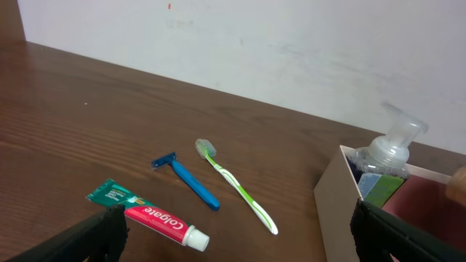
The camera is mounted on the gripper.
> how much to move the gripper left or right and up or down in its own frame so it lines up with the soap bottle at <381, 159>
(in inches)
The alignment correction needed for the soap bottle at <381, 159> in the gripper's own frame is 7.0 inches right and 3.3 inches down.
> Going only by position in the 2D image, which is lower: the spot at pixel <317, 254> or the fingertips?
In the 2D image, the spot at pixel <317, 254> appears lower than the fingertips.
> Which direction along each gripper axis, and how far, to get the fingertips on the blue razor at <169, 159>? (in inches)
Using the gripper's own axes, the move from the fingertips to the blue razor at <169, 159> is 3.8 inches left, 4.6 inches down and 8.7 inches forward.
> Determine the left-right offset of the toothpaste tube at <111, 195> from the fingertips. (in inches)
5.7 inches left, roughly.
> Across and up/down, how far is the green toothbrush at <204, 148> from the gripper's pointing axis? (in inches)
It's 1.9 inches left and 4.7 inches down in the gripper's frame.
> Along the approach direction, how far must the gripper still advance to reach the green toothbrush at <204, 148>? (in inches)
10.3 inches or so.
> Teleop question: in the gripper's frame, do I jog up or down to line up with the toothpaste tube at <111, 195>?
In the gripper's frame, the vertical direction toward the toothpaste tube at <111, 195> is down.
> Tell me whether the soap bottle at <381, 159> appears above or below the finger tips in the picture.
The soap bottle at <381, 159> appears above the finger tips in the picture.
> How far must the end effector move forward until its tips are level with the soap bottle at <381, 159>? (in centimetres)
The soap bottle at <381, 159> is 17.2 centimetres ahead.
